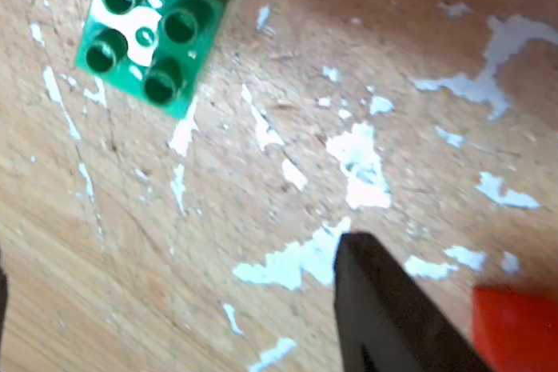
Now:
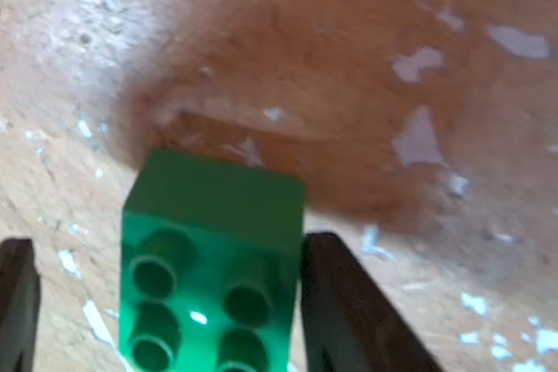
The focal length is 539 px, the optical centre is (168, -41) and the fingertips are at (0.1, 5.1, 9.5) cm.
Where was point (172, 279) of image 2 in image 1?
[131, 1]
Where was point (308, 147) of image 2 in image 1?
out of view
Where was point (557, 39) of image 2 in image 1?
out of view
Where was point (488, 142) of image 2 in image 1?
out of view
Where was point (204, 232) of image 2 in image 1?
out of view
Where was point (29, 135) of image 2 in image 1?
out of view
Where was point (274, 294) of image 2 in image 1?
[200, 24]
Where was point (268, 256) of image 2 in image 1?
[199, 1]
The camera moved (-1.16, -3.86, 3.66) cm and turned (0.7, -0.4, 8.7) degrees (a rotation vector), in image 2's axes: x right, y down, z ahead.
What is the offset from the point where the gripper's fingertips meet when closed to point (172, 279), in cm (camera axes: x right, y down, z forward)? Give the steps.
In image 1: (131, 1)
Lens distortion: small
With the camera's turn undone = (131, 1) rotated by (-0.7, 0.4, -8.7) degrees = (142, 12)
Disparity in y = 12 - 279 = -267 px
Pixels from centre = 12 - (-41) = 53 px
Depth = (focal length * move down - pixels from centre * move ahead) / disparity = (539 * (-3.86) - 53 * 3.66) / (-267) = (-2080.54 - 193.98) / (-267) = -2274.52 / (-267) = 8.5 cm
Right of the camera: about 0.1 cm
Down from the camera: about 4.7 cm
Offset = (right, down, depth) - fingertips = (0.1, 4.7, 8.5) - (0.1, 5.1, 9.5) = (0.0, -0.4, -1.0) cm
If I closed now, would that point be between the fingertips? yes
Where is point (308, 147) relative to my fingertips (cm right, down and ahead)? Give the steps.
In image 1: out of view, so can't triangulate
Estimated depth: about 10.4 cm
Right of the camera: about 2.7 cm
Down from the camera: about 3.4 cm
Offset = (right, down, depth) - fingertips = (2.7, 3.4, 10.4) - (0.1, 5.1, 9.5) = (2.6, -1.7, 0.9) cm
If I closed now, would that point be between the fingertips? no
